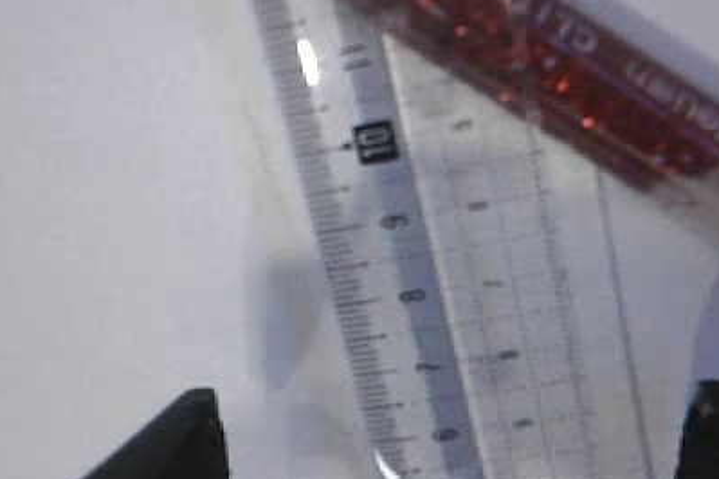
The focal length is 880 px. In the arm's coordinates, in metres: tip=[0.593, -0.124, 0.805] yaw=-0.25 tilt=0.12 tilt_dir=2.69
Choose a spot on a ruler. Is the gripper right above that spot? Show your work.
Ruler: at (512, 449)
Where the gripper would land: (449, 411)
Gap right in the picture ≈ 0.009 m
Gap up in the picture ≈ -0.003 m
Picture right, in the arm's axes = (cos(yaw), sin(yaw)) = (cos(-0.25), sin(-0.25)) = (0.969, -0.247)
Picture up, in the arm's axes = (-sin(yaw), cos(yaw)) = (0.247, 0.969)
Move = gap right × picture right + gap up × picture up = 0.009 × (0.969, -0.247) + (-0.003) × (0.247, 0.969) = (0.008, -0.005) m
Goal = tip + move = (0.593, -0.124) + (0.008, -0.005) = (0.601, -0.129) m
Distance to move = √(0.008² + (-0.005)²) = 0.009 m
Lined up (within 0.02 m)? 0.009 < 0.02, so yes
